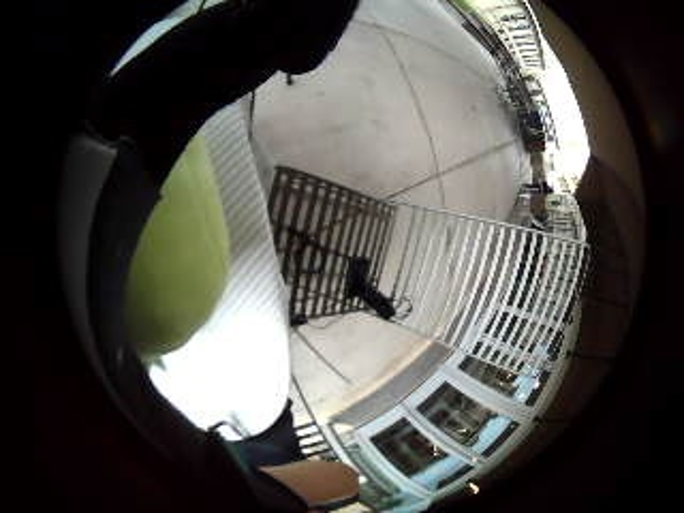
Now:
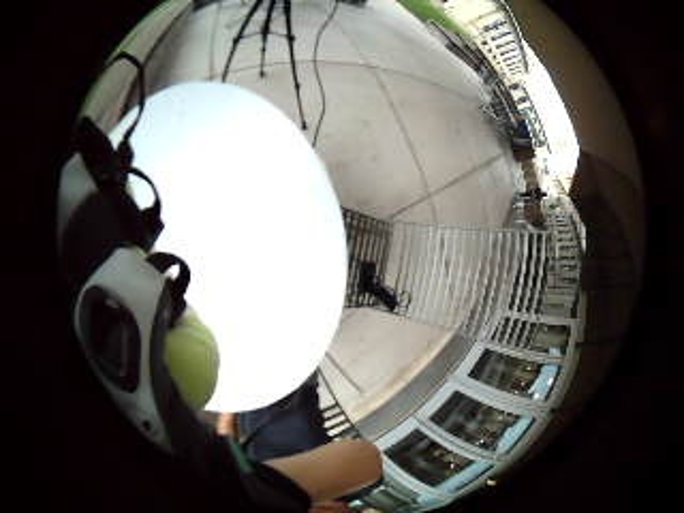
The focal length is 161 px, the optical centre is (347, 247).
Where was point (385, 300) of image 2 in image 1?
[381, 302]
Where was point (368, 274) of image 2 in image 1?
[361, 267]
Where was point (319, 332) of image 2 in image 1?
[256, 405]
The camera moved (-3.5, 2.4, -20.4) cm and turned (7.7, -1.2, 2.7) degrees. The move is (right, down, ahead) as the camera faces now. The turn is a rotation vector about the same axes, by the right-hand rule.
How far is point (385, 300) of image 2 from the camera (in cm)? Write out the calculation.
In image 1: (381, 302)
Lens distortion: small
Without the rotation = (381, 302) rotated by (-7.7, 1.2, -2.7) degrees = (390, 326)
Shift in y = 326 - 300 = 26 px
Pixels from centre = 326 - 247 = 79 px
Depth = (focal length · move down - pixels from centre · move ahead) / shift = (161 · 2.4 - 79 · (-20.4)) / 26 = (386.4 - (-1611.6)) / 26 = 1998 / 26 = 76.8 cm
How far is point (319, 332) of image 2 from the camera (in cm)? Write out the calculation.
In image 1: (256, 405)
Lens distortion: too large to triangulate
Estimated depth ≈ 29.3 cm
